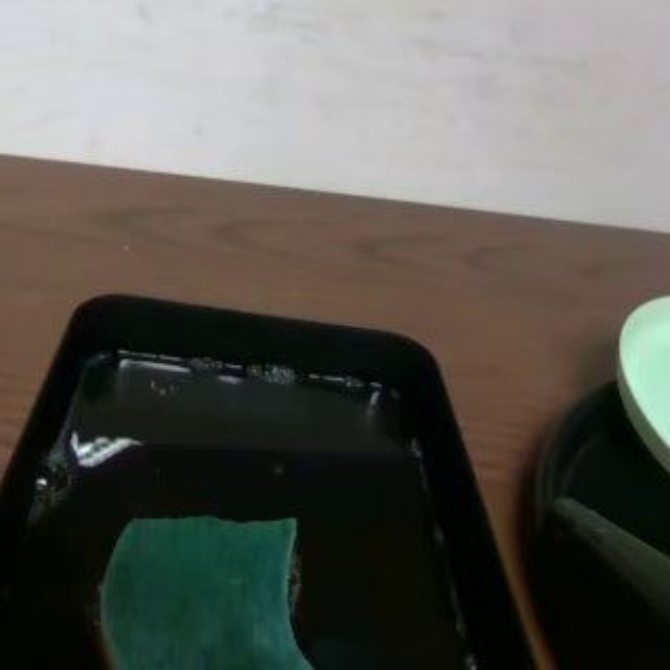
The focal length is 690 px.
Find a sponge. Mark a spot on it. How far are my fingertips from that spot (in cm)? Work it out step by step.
Where the fingertips would meet: pixel (251, 535), depth ≈ 9.5 cm
Sponge: pixel (206, 587), depth ≈ 25.6 cm
Ahead = object depth − fingertip depth = 25.6 − 9.5 = 16.1 cm
Right of the fingertips ≈ -1.8 cm
Down from the fingertips ≈ 7.7 cm
Total distance = √(ahead² + right² + down²) = √(16.1² + (-1.8)² + 7.7²) = 17.9 cm
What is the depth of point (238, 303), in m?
0.434
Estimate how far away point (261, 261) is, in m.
0.483
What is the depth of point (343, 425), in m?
0.348
